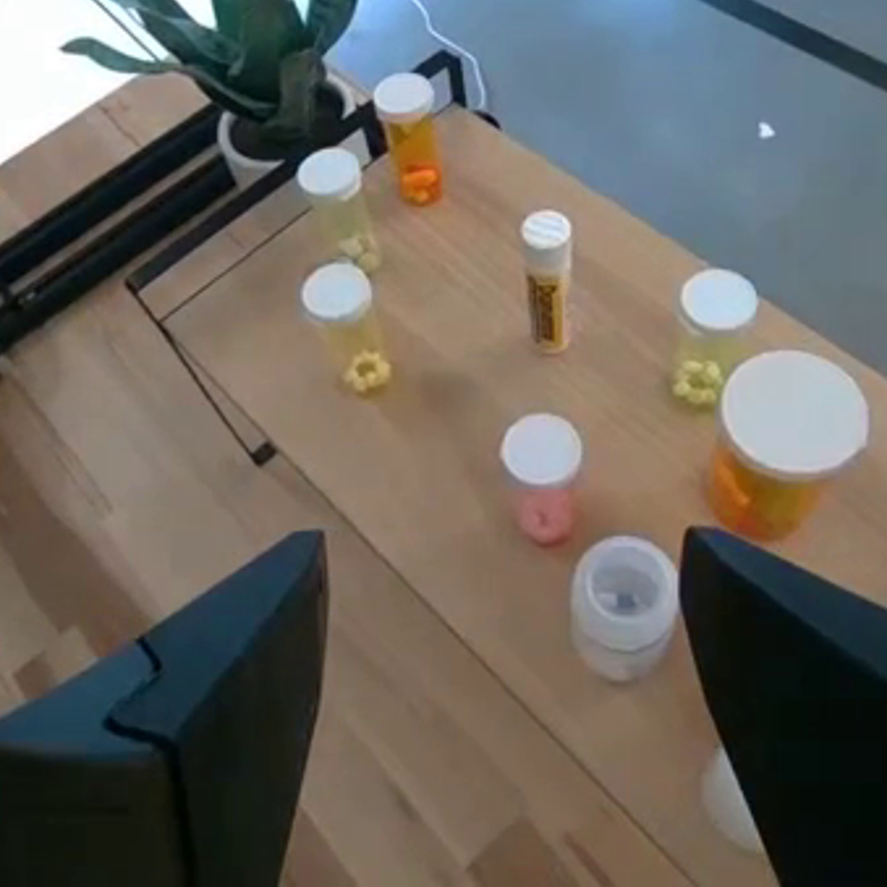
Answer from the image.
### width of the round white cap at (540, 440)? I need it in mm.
The round white cap at (540, 440): about 27 millimeters.

